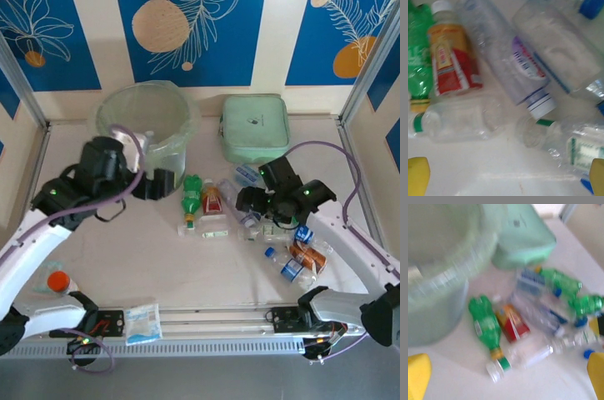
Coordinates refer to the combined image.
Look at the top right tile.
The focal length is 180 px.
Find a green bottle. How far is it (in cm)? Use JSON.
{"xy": [410, 61], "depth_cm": 24.8}
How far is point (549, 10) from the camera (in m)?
0.191
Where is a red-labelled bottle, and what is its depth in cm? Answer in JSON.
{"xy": [451, 61], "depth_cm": 22.6}
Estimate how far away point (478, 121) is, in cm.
21.8
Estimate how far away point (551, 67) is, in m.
0.197
